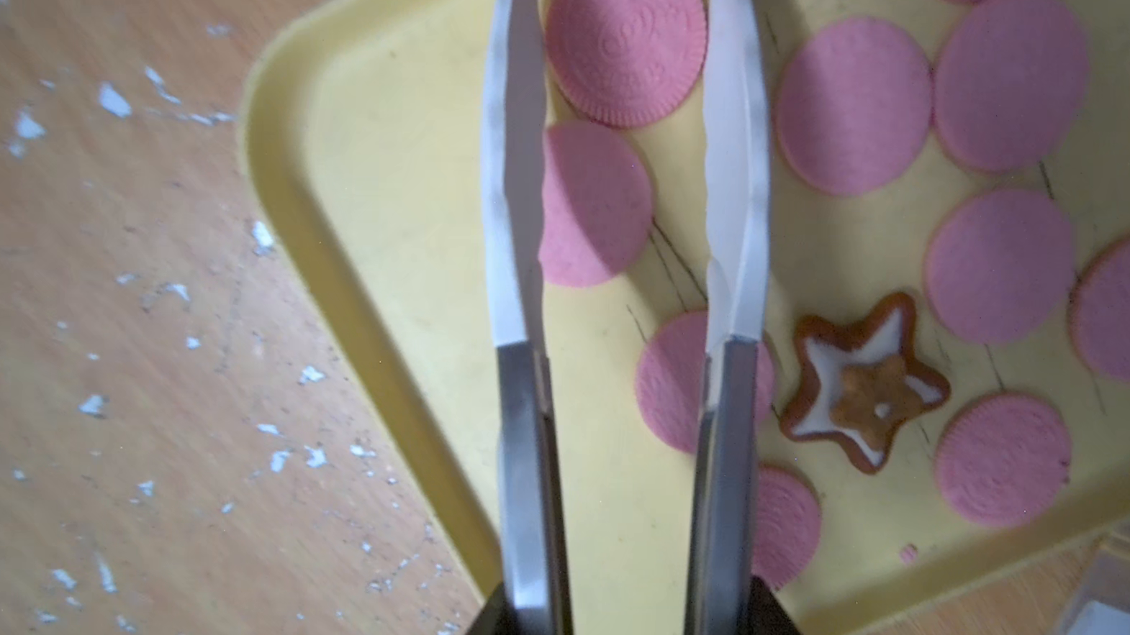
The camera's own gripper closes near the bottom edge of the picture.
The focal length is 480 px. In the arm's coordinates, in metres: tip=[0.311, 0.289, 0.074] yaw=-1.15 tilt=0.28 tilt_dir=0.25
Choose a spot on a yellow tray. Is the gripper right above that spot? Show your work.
Yellow tray: at (381, 162)
Where the gripper would land: (611, 460)
Gap right in the image ≈ -0.065 m
Gap up in the image ≈ 0.085 m
Image right, in the arm's axes = (cos(yaw), sin(yaw)) = (cos(-1.15), sin(-1.15)) = (0.408, -0.913)
Image up, in the arm's axes = (-sin(yaw), cos(yaw)) = (0.913, 0.408)
Move = gap right × image right + gap up × image up = -0.065 × (0.408, -0.913) + 0.085 × (0.913, 0.408) = (0.051, 0.094) m
New position = tip + move = (0.311, 0.289) + (0.051, 0.094) = (0.362, 0.383) m
Length of the move = √(0.051² + 0.094²) = 0.107 m
Lined up (within 0.02 m)? 0.107 ≥ 0.02, so no
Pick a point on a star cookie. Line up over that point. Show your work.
Star cookie: at (866, 378)
Where the gripper would land: (611, 460)
Gap right in the image ≈ 0.070 m
Gap up in the image ≈ 0.030 m
Image right, in the arm's axes = (cos(yaw), sin(yaw)) = (cos(-1.15), sin(-1.15)) = (0.408, -0.913)
Image up, in the arm's axes = (-sin(yaw), cos(yaw)) = (0.913, 0.408)
Move = gap right × image right + gap up × image up = 0.070 × (0.408, -0.913) + 0.030 × (0.913, 0.408) = (0.056, -0.052) m
New position = tip + move = (0.311, 0.289) + (0.056, -0.052) = (0.367, 0.237) m
Length of the move = √(0.056² + (-0.052)²) = 0.076 m
Lined up before the move (within 0.02 m)? 0.076 ≥ 0.02, so no
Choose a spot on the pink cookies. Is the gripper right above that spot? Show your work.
Pink cookies: at (853, 113)
Where the gripper would land: (611, 460)
Gap right in the image ≈ 0.067 m
Gap up in the image ≈ 0.098 m
Image right, in the arm's axes = (cos(yaw), sin(yaw)) = (cos(-1.15), sin(-1.15)) = (0.408, -0.913)
Image up, in the arm's axes = (-sin(yaw), cos(yaw)) = (0.913, 0.408)
Move = gap right × image right + gap up × image up = 0.067 × (0.408, -0.913) + 0.098 × (0.913, 0.408) = (0.117, -0.021) m
New position = tip + move = (0.311, 0.289) + (0.117, -0.021) = (0.428, 0.268) m
Length of the move = √(0.117² + (-0.021)²) = 0.119 m
Lined up (within 0.02 m)? 0.119 ≥ 0.02, so no
